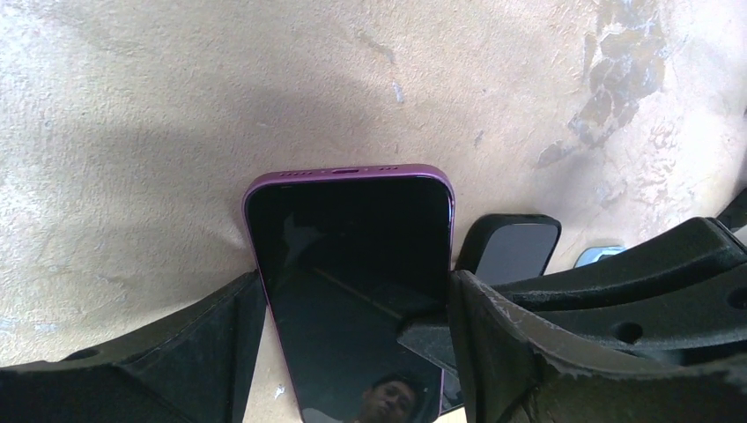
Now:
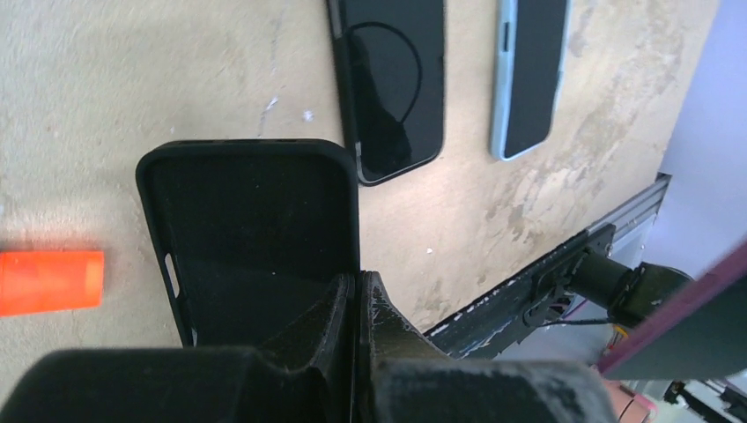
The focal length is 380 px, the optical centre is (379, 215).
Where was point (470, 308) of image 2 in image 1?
out of view
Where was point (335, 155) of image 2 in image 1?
moved
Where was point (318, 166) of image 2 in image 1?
moved
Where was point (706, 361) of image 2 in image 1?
moved
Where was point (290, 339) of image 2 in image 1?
on the gripper
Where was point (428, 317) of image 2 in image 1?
out of view
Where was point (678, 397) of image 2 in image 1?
out of view
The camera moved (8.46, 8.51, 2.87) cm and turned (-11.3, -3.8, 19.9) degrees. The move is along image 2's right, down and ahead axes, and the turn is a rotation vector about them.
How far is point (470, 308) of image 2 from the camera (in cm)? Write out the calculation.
In image 1: out of view, so can't triangulate
Depth ≈ 40.6 cm
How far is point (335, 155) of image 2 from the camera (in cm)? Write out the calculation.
In image 1: it moved, so can't triangulate
Depth ≈ 12.8 cm
